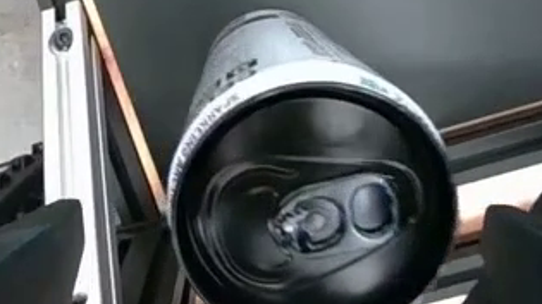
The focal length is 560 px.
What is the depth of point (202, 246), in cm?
11.1
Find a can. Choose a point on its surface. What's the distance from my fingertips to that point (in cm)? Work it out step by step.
Where the fingertips would meet: pixel (285, 220), depth ≈ 10.9 cm
Can: pixel (312, 191), depth ≈ 10.7 cm
Ahead = object depth - fingertip depth = 10.7 - 10.9 = -0.2 cm
Right of the fingertips ≈ 0.5 cm
Down from the fingertips ≈ -0.6 cm
Total distance = sqrt(ahead^2 + right^2 + down^2) = sqrt((-0.2)^2 + 0.5^2 + (-0.6)^2) = 0.8 cm
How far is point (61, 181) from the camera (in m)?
0.22
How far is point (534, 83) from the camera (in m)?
0.26
